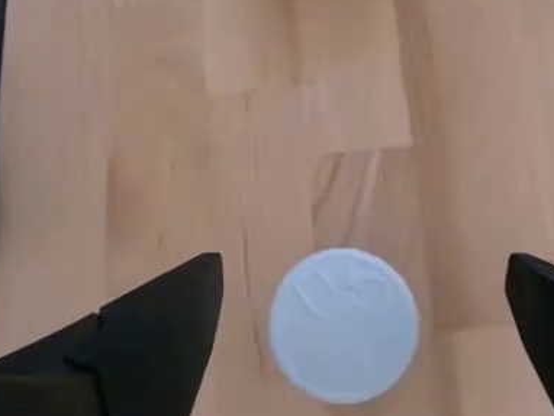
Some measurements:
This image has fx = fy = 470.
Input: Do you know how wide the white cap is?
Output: 3.6 cm
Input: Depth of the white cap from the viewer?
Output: 11.5 cm
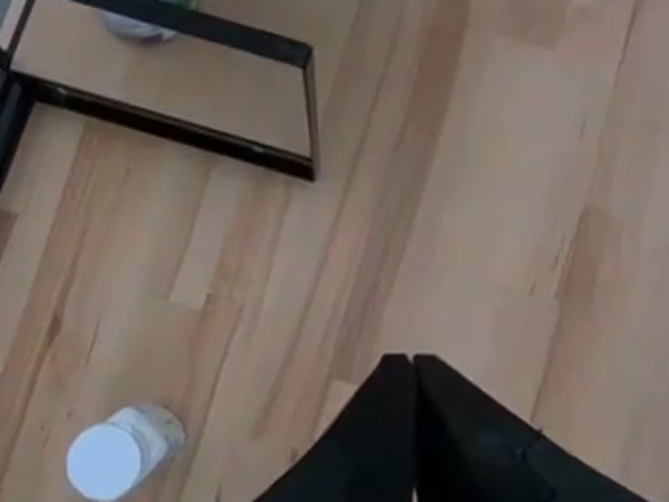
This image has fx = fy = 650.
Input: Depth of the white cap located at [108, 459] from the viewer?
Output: 33.3 cm
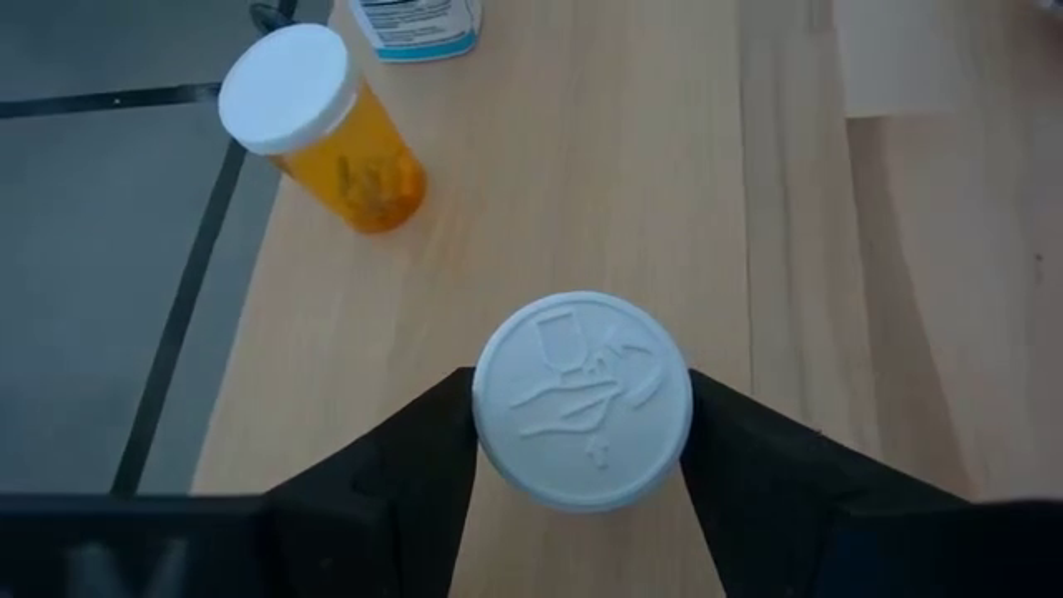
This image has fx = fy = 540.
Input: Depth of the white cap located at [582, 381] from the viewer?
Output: 9.3 cm
